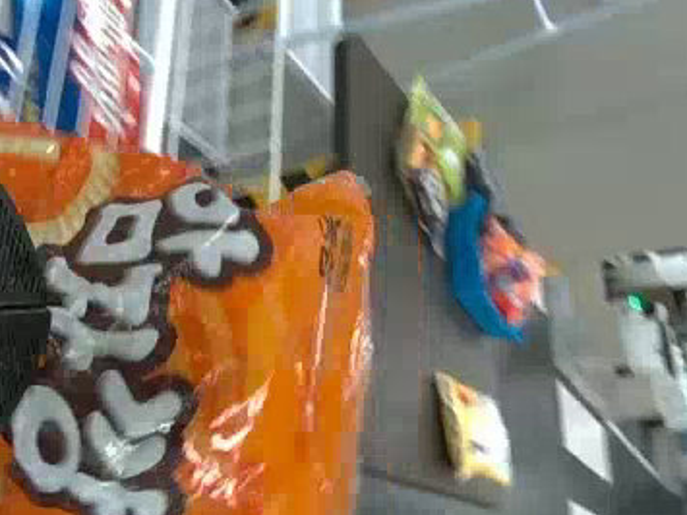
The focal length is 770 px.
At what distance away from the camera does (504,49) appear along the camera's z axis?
1.71 meters

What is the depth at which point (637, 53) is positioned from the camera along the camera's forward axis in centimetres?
169.4

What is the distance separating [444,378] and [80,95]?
40.65 inches

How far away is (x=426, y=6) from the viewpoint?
63.50 inches

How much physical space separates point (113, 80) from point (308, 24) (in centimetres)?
144.4

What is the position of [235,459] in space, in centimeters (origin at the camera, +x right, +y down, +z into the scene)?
(-2.9, 5.5, 20.2)

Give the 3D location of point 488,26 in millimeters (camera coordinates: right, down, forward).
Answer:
(343, -550, 1871)

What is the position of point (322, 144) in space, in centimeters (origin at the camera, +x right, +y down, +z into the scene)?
(-5.8, -29.6, 202.7)

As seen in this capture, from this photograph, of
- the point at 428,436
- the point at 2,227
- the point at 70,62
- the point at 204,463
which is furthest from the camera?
the point at 428,436

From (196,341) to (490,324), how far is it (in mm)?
1493

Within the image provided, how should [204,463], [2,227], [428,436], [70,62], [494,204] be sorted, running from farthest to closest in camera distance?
[494,204], [428,436], [70,62], [204,463], [2,227]

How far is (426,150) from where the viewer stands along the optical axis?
56.61 inches

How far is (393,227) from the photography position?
1.37 m

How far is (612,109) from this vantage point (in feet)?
5.53

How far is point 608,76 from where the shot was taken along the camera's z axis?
1.71 m

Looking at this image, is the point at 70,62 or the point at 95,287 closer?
the point at 95,287

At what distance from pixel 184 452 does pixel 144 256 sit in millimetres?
55

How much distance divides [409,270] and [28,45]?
98.9 centimetres

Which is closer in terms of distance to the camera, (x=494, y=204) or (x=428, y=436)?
(x=428, y=436)

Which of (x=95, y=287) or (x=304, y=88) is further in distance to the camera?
(x=304, y=88)

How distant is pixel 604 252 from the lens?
2.24m

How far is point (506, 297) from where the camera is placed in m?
1.59

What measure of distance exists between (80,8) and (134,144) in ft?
0.30
